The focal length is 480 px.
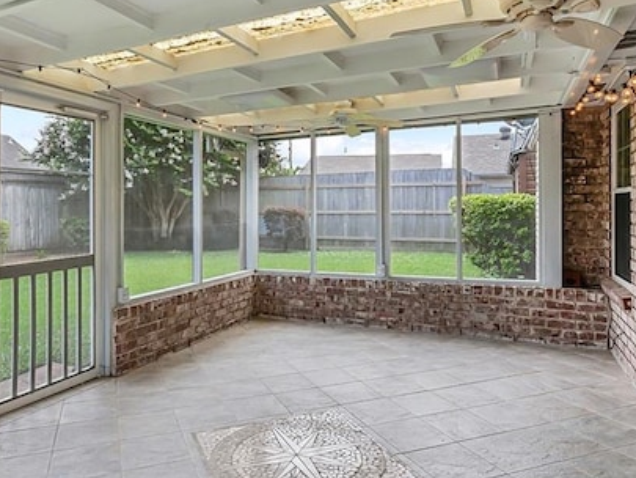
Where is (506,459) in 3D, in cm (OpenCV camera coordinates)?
(109, 128, 307)

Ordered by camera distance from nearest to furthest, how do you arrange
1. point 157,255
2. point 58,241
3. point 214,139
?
point 58,241
point 157,255
point 214,139

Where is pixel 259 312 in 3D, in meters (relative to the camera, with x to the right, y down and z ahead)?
(-0.84, 1.02, 6.93)

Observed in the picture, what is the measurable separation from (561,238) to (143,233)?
4.49 meters

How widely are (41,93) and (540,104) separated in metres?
4.93

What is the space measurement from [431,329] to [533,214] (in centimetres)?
177

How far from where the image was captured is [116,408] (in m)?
3.67

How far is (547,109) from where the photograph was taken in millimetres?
5484

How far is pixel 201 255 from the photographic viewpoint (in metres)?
5.77

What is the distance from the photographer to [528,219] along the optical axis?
227 inches

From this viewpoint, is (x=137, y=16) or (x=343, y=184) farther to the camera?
(x=343, y=184)

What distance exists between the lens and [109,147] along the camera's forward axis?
4278 mm

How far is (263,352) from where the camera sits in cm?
517

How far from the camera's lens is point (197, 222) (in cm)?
568

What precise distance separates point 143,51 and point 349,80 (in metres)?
1.89

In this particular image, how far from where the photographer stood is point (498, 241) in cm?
589

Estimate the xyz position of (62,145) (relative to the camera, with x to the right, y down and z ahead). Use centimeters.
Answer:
(-218, -80, 389)

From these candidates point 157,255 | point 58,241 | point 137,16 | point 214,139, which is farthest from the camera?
point 214,139

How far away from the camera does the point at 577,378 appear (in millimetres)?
4542

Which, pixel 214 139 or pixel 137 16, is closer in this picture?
pixel 137 16

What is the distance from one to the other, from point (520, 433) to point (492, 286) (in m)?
2.61

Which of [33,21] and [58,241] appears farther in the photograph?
[58,241]

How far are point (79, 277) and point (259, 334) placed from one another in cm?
242
